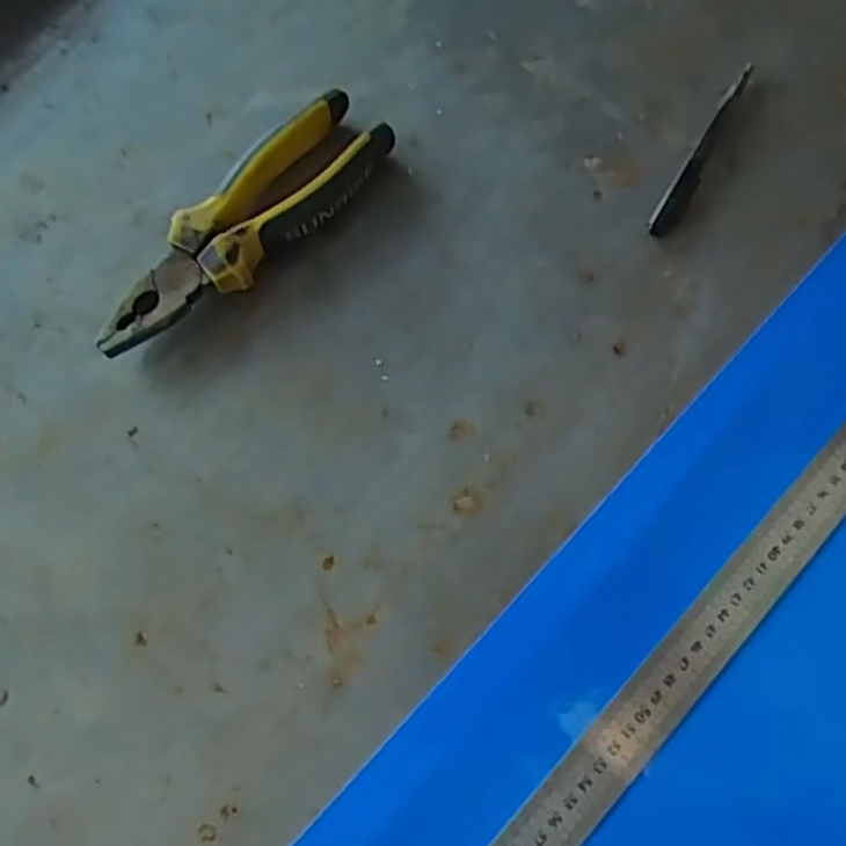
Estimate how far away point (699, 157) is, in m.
0.458
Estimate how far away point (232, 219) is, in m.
0.421
